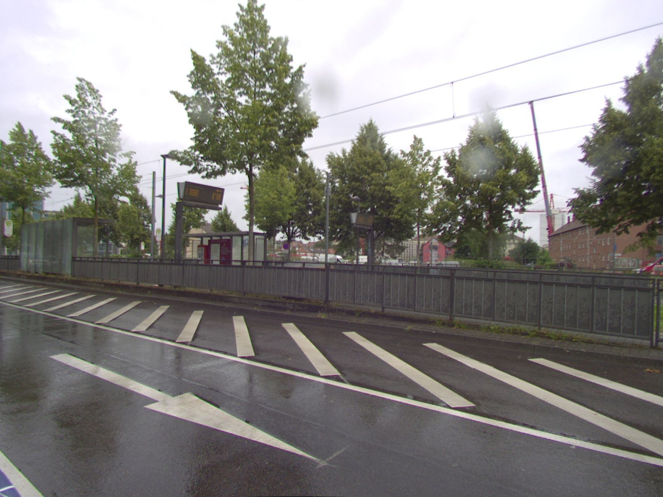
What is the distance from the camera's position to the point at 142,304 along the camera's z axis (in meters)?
12.2

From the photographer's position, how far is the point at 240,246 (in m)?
29.6

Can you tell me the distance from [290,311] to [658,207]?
24186 mm

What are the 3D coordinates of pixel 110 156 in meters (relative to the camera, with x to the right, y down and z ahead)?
(-9.58, -3.89, 17.23)

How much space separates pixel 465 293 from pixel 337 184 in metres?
29.5

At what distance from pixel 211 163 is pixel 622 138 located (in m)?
24.1

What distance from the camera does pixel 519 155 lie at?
30236 millimetres

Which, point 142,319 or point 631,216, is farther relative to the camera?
point 631,216

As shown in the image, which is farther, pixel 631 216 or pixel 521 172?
pixel 521 172

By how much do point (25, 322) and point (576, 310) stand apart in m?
10.8

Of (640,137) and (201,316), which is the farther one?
(640,137)

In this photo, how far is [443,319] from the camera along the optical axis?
7856mm

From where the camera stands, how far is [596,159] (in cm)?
2607

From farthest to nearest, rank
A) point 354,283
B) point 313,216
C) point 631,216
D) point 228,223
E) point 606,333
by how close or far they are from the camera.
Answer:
1. point 228,223
2. point 313,216
3. point 631,216
4. point 354,283
5. point 606,333

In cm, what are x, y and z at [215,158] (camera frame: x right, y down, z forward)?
(-362, -273, 1268)

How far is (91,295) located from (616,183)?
29.9 metres

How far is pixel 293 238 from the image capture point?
139 feet

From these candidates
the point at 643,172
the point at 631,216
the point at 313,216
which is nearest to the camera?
the point at 643,172

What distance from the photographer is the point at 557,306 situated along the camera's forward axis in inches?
269

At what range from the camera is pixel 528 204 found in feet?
98.9

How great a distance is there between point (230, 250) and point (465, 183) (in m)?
17.2

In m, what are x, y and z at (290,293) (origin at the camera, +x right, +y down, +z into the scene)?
(-1.02, 1.07, 10.01)

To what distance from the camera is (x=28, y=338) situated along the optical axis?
281 inches
